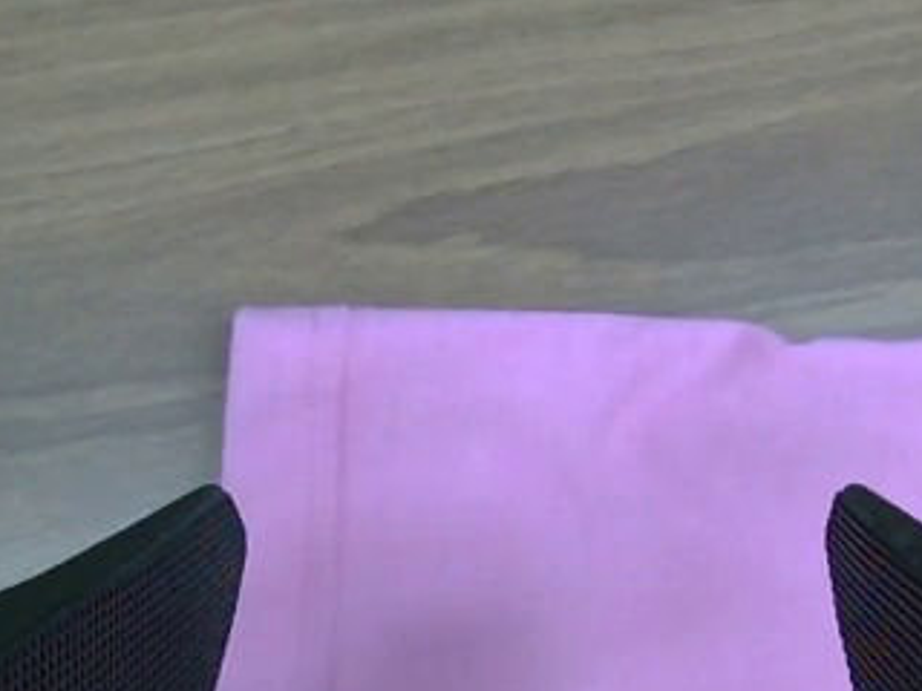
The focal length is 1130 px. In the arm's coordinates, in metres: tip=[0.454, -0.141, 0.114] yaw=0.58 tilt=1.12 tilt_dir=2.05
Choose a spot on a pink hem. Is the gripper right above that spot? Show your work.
Pink hem: pixel (511, 531)
Spot straight below the gripper: (464, 558)
Gap right in the image ≈ 0.010 m
Gap up in the image ≈ 0.006 m
Image right, in the arm's axes = (cos(yaw), sin(yaw)) = (cos(0.58), sin(0.58)) = (0.836, 0.548)
Image up, in the arm's axes = (-sin(yaw), cos(yaw)) = (-0.548, 0.836)
Move = gap right × image right + gap up × image up = 0.010 × (0.836, 0.548) + 0.006 × (-0.548, 0.836) = (0.005, 0.010) m
Goal = tip + move = (0.454, -0.141) + (0.005, 0.010) = (0.459, -0.131) m
Distance to move = √(0.005² + 0.010²) = 0.011 m
Lined up (within 0.02 m)? 0.011 < 0.02, so yes
